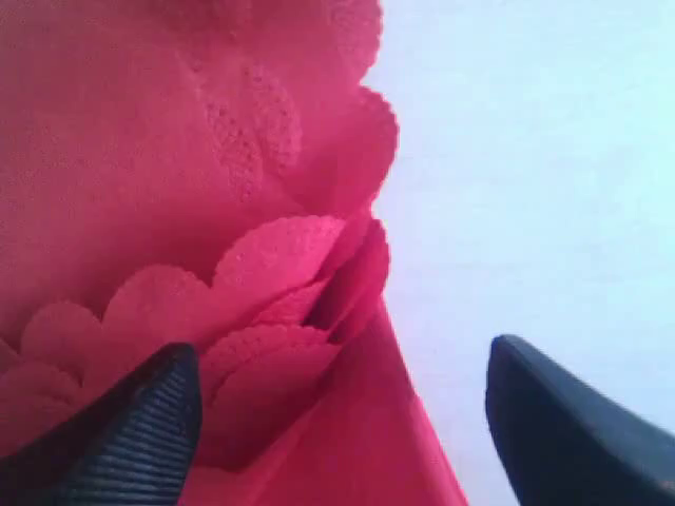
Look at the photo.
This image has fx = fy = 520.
0.1 meters: is the spot at pixel 616,467 farther than that from the camera? Answer in JSON. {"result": false}
camera to the spot at pixel 187,460 distance pls
(in m) Answer in JSON. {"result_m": 0.120}
Distance of the spot at pixel 187,460 relative to the spot at pixel 661,247? (in m) Answer in JSON. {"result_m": 0.143}
i need the depth for the spot at pixel 656,71
(in m) Answer in JSON. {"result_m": 0.148}
I'd like the distance from the camera to the spot at pixel 41,23. (in m) Answer in JSON. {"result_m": 0.136}
If I'm looking through this camera, how far away is the spot at pixel 416,50? (in m) Answer in JSON. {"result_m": 0.150}
Tell me the distance from the viewpoint to the spot at pixel 661,247. (in m) Answer in JSON. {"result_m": 0.155}
does the spot at pixel 56,230 exceed 0.089 meters in distance from the camera
Answer in JSON. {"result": true}
